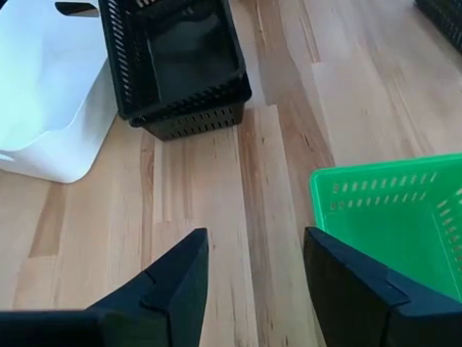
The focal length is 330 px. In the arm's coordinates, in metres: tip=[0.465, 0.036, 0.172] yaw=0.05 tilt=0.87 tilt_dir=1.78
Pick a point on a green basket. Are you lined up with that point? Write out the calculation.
Green basket: at (411, 221)
Spot straight below the gripper: (281, 313)
Gap right in the image ≈ 0.112 m
Gap up in the image ≈ 0.069 m
Image right, in the arm's axes = (cos(yaw), sin(yaw)) = (cos(0.05), sin(0.05)) = (0.999, 0.050)
Image up, in the arm's axes = (-sin(yaw), cos(yaw)) = (-0.050, 0.999)
Move = gap right * image right + gap up * image up = 0.112 * (0.999, 0.050) + 0.069 * (-0.050, 0.999) = (0.108, 0.075) m
Target = tip + move = (0.465, 0.036) + (0.108, 0.075) = (0.573, 0.111) m
Length of the move = sqrt(0.108^2 + 0.075^2) = 0.131 m
Lined up (within 0.02 m)? 0.131 >= 0.02, so no
